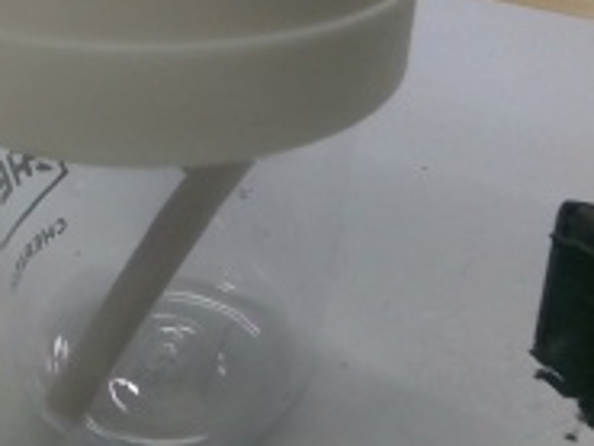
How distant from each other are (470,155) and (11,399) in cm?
17.9

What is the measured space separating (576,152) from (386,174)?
73mm

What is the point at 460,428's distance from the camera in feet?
0.553

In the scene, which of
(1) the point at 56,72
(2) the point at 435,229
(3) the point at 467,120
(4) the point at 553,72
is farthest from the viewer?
(4) the point at 553,72

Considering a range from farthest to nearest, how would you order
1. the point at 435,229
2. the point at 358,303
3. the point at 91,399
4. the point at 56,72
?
the point at 435,229, the point at 358,303, the point at 91,399, the point at 56,72

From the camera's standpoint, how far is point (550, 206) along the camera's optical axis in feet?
0.795

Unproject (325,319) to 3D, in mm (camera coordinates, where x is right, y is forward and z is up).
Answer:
(7, 190, -25)

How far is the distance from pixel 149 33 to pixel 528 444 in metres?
0.133

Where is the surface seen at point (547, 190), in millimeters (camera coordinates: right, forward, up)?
(81, 249, 11)

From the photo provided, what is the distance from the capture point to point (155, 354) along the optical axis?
144 millimetres

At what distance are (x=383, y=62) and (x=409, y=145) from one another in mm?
172

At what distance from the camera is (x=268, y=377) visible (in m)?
0.161

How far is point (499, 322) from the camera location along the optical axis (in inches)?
7.74

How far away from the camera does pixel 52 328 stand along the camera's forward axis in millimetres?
125

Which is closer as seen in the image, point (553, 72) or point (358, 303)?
point (358, 303)

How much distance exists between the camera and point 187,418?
0.151 metres

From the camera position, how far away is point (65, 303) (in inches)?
4.65

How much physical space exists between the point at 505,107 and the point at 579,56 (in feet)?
0.240

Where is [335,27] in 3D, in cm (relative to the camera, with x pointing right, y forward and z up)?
(0.4, 8.5, 2.4)

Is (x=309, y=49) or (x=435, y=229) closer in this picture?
(x=309, y=49)

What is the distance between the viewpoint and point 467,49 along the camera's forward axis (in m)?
0.338

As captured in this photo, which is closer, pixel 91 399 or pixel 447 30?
pixel 91 399

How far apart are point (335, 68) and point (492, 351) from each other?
120mm
